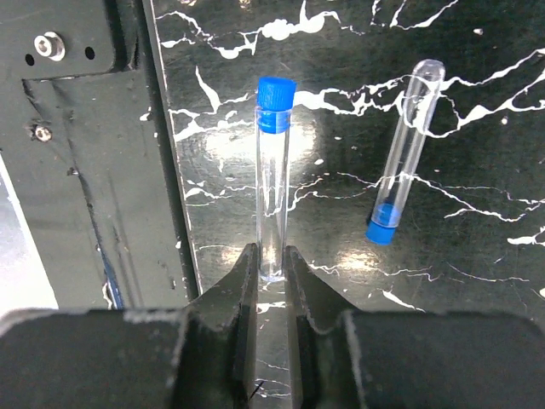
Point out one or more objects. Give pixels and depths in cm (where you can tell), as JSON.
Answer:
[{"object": "clear tube", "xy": [272, 187]}, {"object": "black rail", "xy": [77, 154], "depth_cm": 20.4}]

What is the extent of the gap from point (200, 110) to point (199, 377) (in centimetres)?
15.3

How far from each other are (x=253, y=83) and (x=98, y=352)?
0.154 metres

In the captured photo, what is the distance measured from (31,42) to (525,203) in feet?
0.864

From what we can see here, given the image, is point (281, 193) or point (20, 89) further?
point (20, 89)

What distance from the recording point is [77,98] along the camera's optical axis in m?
0.190

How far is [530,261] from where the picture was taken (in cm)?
16.4

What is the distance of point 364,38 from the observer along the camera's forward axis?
0.478ft

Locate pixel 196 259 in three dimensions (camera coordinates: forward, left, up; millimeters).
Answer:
(216, 52, -33)

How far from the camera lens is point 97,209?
8.54 inches

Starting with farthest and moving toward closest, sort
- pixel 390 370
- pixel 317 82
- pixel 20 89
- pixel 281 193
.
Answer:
pixel 20 89 → pixel 317 82 → pixel 281 193 → pixel 390 370

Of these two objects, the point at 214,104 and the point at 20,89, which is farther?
the point at 20,89

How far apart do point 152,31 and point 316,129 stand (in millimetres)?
97

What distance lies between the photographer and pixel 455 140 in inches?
5.98

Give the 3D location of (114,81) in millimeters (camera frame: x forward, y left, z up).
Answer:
(182, 89, 70)

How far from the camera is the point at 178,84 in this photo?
0.175 metres

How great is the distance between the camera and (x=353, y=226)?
180 mm

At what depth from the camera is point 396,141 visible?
0.158 metres
